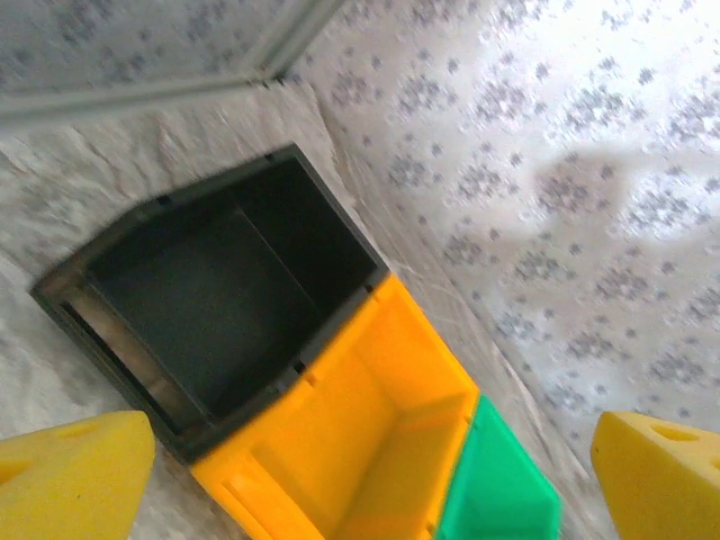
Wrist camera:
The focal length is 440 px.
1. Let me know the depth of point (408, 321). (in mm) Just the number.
337
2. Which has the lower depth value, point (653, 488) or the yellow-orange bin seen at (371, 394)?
point (653, 488)
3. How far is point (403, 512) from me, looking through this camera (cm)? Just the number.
27.4
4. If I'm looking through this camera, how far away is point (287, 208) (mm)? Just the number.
345
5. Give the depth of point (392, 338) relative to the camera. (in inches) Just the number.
13.9
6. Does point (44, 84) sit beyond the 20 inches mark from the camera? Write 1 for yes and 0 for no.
0
